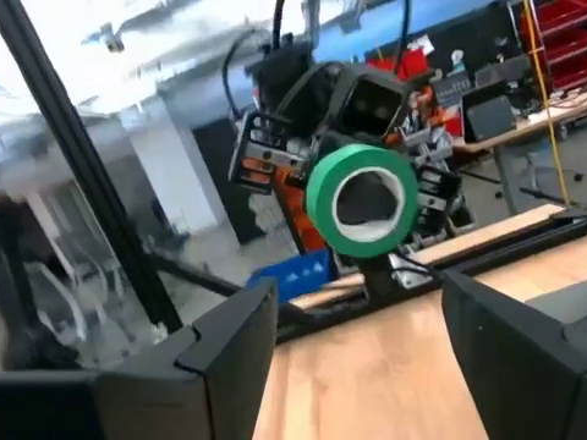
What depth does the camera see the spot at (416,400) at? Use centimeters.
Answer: I'd say 42.5 centimeters.
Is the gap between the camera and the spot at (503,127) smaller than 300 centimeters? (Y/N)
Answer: Y
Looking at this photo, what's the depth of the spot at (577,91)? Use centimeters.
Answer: About 230.8 centimeters from the camera.
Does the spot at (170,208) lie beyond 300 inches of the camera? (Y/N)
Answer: N
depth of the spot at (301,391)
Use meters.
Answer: Close to 0.528 meters.
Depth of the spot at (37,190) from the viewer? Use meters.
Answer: Roughly 4.047 meters from the viewpoint.
